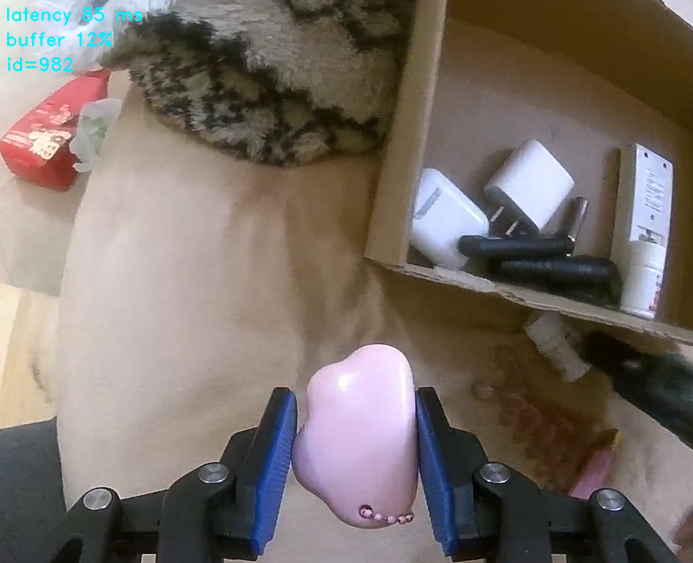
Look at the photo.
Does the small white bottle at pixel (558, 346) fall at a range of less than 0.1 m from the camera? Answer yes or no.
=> no
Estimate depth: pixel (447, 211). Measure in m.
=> 0.212 m
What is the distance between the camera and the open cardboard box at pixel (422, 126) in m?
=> 0.126 m
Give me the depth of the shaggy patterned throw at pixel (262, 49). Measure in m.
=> 0.181 m
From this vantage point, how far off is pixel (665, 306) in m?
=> 0.240 m
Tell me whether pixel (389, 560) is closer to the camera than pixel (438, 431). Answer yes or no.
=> no
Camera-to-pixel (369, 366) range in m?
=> 0.115 m
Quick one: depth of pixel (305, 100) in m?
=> 0.205 m
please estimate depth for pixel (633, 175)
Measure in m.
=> 0.217 m
